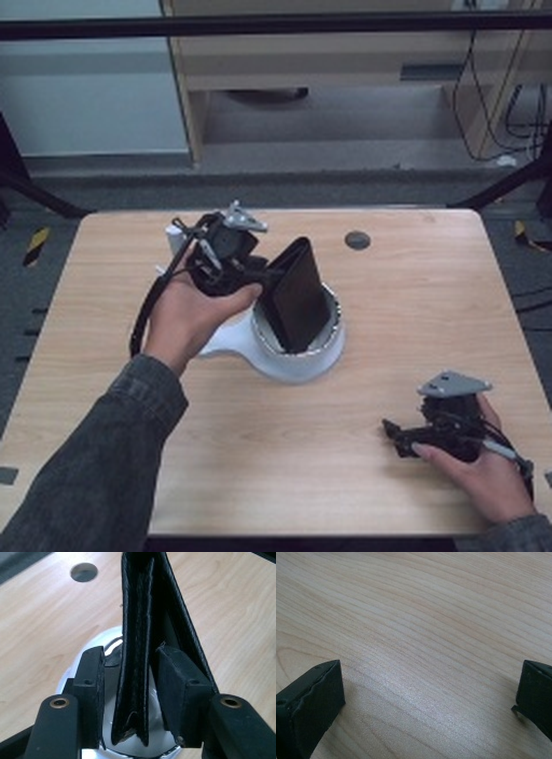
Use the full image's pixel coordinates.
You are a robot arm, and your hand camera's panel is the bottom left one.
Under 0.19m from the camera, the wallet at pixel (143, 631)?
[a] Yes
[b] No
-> a
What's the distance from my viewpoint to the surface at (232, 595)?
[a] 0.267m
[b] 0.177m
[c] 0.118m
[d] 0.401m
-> d
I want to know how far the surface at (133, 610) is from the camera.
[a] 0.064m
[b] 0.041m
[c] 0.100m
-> c
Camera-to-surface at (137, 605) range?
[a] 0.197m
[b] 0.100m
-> b
